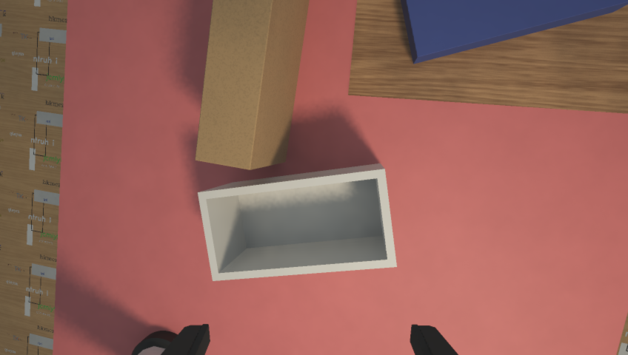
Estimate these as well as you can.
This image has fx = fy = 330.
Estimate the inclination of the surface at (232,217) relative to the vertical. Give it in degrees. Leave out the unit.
0
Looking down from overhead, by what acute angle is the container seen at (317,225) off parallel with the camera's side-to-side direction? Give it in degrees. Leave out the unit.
8
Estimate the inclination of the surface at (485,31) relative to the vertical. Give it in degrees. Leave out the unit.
90
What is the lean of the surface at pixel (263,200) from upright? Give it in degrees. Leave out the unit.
90
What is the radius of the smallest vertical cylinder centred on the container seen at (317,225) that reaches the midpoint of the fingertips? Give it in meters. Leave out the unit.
0.056
